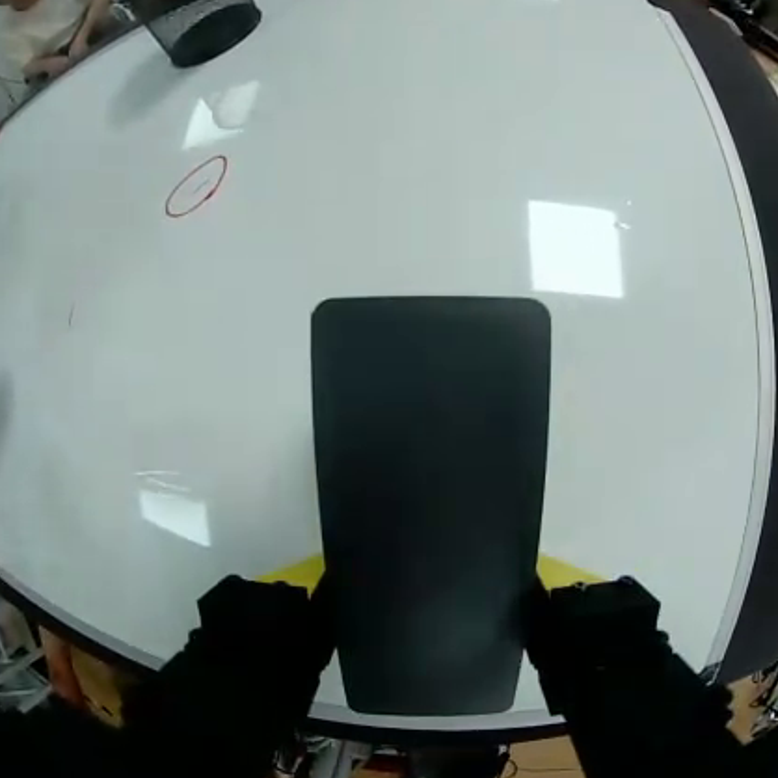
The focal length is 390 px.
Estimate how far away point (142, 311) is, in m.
0.178
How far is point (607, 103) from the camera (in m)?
0.166
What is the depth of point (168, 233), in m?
0.176
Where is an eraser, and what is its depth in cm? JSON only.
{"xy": [432, 501], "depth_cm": 8.0}
